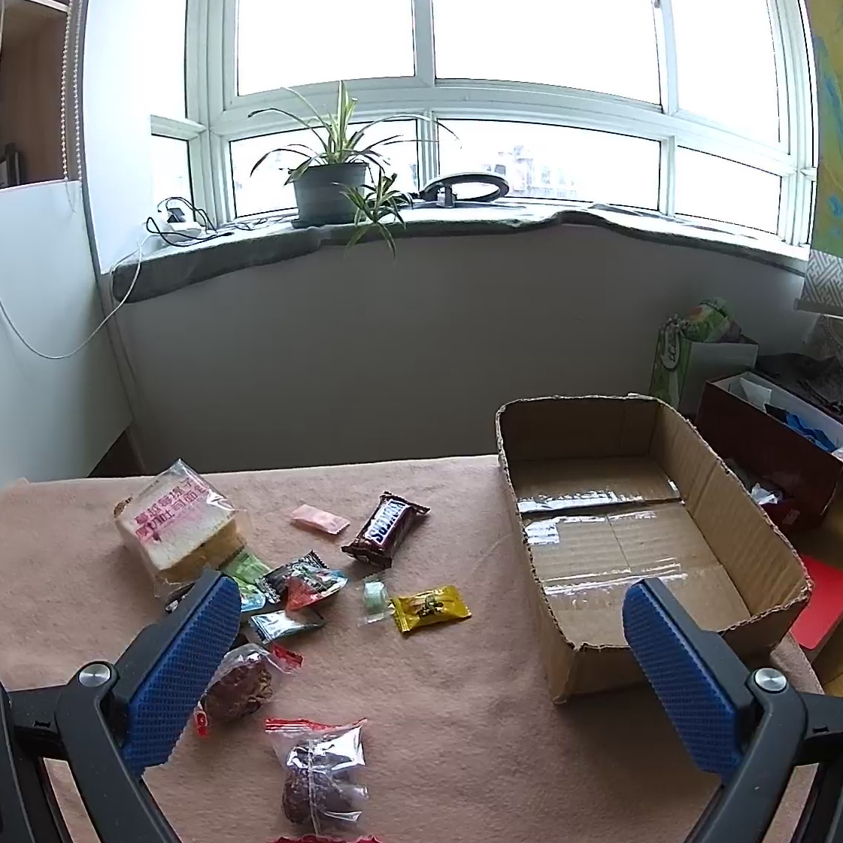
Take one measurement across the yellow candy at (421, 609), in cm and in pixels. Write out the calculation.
Physical size ~ 4.8 cm
Endpoints: (392, 617), (462, 600)
Size in the image = sqrt((462 - 392)**2 + (617 - 600)**2) = 72 px
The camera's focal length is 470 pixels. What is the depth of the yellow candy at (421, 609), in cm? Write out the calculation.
Depth = focal length * physical size / size in the image = 470 * 4.8 / 72 = 31.3 cm
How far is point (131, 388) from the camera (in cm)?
80.0
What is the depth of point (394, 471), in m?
0.428
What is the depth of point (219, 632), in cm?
9.4
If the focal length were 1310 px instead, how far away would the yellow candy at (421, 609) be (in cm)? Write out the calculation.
Depth = focal length * physical size / size in the image = 1310 * 4.8 / 72 = 87.3 cm
